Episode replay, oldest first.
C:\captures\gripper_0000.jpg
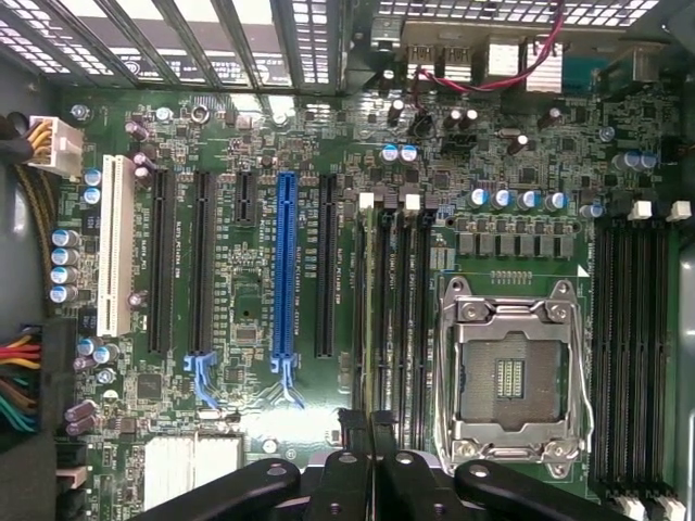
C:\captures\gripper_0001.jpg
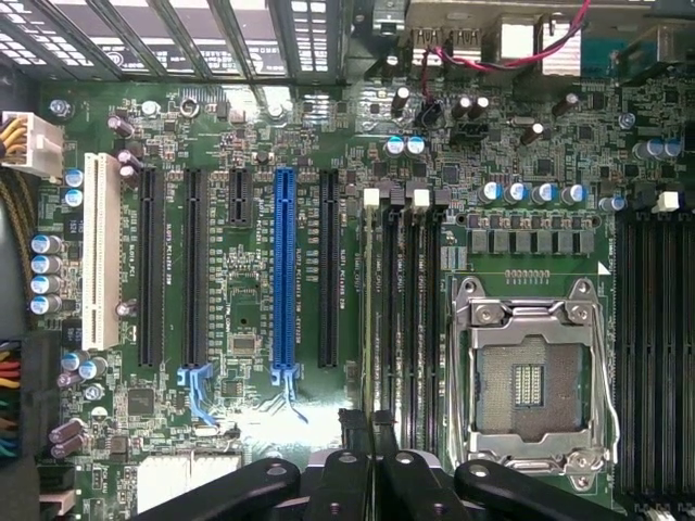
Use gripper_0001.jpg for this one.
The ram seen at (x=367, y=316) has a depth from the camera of 0.204 m.
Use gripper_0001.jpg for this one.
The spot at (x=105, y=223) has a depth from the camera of 0.191 m.
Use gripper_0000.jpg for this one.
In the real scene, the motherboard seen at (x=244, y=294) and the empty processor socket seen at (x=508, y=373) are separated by 0.143 m, point to point.
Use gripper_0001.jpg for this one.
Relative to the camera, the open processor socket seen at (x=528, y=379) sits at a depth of 0.206 m.
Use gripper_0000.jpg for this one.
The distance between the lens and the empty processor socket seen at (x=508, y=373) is 0.222 m.
